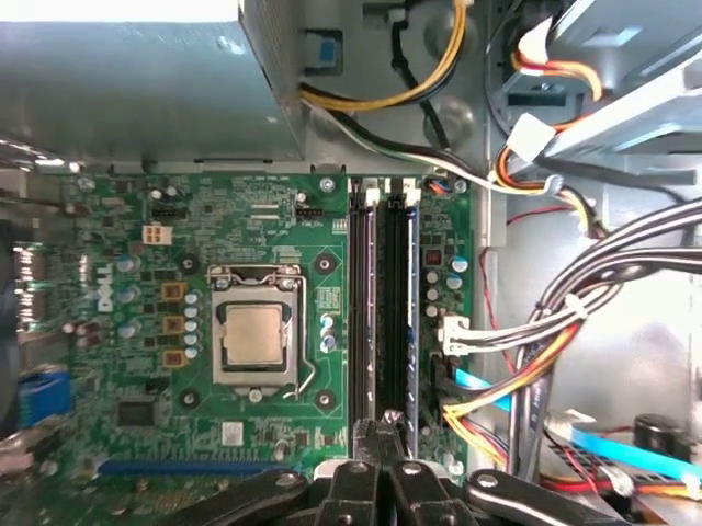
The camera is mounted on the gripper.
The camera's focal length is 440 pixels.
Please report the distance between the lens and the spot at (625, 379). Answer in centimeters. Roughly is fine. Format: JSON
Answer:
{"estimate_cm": 26}
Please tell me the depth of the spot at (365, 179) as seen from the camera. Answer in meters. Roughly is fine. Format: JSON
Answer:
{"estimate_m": 0.24}
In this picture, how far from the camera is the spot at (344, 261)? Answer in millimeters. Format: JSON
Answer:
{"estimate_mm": 240}
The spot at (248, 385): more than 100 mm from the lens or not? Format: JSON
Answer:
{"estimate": true}
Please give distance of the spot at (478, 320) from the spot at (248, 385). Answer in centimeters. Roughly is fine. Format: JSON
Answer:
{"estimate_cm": 13}
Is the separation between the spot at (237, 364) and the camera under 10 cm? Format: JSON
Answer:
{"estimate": false}
